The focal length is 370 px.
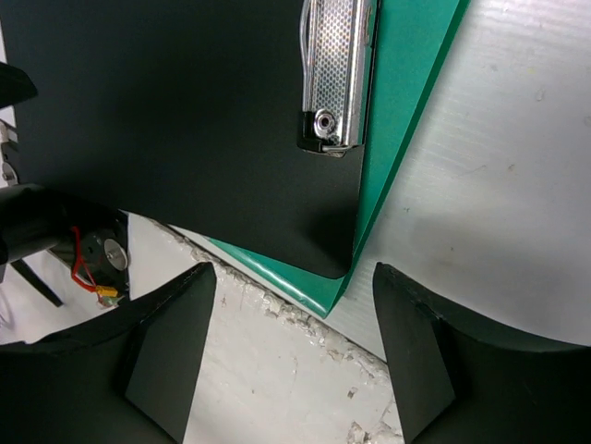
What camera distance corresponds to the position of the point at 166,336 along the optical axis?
0.315ft

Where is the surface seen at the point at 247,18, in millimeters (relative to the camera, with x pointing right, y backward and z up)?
(-21, -168, 94)

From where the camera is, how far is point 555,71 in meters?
0.122

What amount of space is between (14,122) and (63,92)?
0.093m

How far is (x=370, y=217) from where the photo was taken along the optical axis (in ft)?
0.539

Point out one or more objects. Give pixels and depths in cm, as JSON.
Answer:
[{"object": "green folder", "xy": [406, 111], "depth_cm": 14.1}]

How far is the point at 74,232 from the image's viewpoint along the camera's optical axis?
0.327 m

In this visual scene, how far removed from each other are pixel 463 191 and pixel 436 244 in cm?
2.7

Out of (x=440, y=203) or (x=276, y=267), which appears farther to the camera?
(x=276, y=267)

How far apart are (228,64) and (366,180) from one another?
0.090m

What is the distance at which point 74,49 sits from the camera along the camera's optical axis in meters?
0.246

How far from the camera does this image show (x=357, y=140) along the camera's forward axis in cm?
15.0

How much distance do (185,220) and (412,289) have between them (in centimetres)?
16.8

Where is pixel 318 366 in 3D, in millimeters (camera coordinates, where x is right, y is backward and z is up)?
(16, -230, -92)

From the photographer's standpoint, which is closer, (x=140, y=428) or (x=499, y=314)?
(x=140, y=428)

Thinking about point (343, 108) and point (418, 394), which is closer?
point (418, 394)

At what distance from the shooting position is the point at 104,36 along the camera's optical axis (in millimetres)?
226

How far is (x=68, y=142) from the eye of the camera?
0.285m
